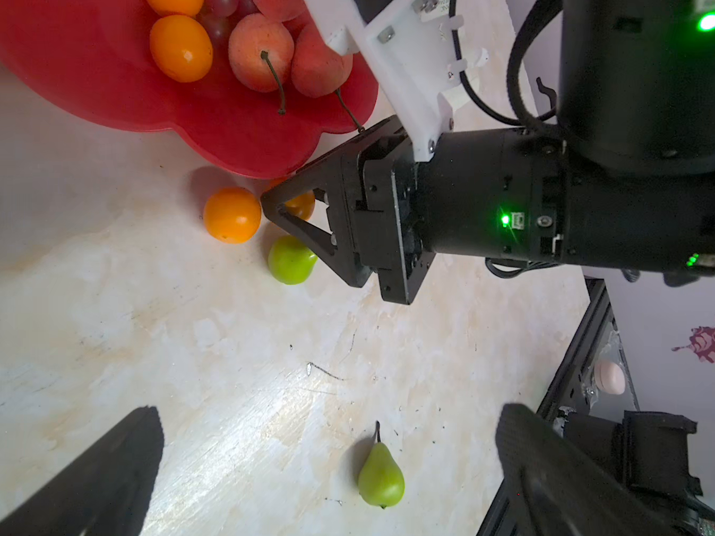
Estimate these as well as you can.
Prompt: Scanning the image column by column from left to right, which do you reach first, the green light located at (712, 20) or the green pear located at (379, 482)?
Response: the green pear

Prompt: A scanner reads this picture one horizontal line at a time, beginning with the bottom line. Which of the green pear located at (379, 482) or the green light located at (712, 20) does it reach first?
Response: the green pear

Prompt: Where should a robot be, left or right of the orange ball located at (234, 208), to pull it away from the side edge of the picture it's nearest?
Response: right

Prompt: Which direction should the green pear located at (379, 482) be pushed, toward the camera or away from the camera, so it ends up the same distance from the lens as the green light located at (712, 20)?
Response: toward the camera

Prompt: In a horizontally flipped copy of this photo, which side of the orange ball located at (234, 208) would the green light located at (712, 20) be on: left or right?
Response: left

